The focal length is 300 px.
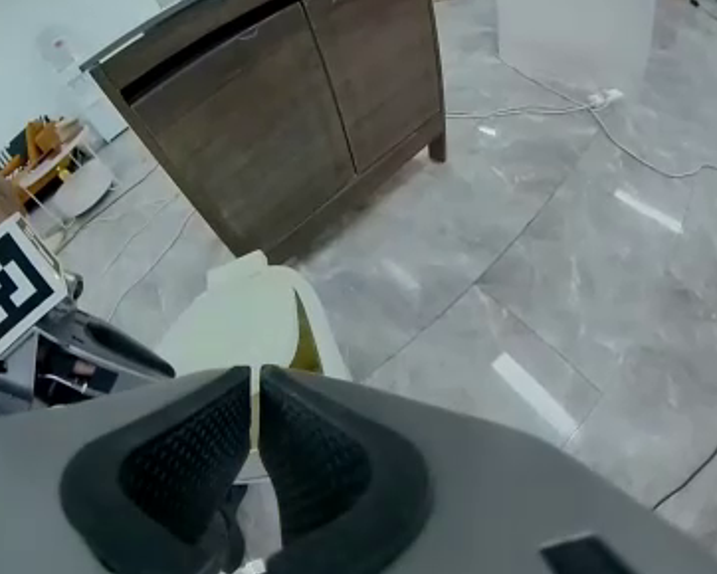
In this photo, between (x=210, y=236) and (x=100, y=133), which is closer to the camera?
(x=210, y=236)

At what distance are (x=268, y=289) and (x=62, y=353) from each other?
28.0 centimetres

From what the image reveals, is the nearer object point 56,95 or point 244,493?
point 244,493

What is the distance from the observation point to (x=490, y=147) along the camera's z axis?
1036 millimetres

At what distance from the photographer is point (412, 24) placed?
1.936ft

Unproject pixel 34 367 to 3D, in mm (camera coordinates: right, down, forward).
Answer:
(-200, 67, 123)

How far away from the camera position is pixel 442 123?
0.908 m

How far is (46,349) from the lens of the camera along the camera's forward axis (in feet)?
0.431

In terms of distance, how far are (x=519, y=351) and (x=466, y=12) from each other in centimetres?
243.1

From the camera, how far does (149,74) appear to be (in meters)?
0.297

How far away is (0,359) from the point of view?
10.3cm

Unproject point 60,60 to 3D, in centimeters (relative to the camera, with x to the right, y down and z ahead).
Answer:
(-246.4, -193.8, 124.6)

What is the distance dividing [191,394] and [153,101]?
0.475 metres

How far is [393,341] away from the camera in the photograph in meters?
0.780

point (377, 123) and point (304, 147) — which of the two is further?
point (377, 123)

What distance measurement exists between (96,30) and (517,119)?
3.421m

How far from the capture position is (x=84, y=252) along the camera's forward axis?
116.6cm
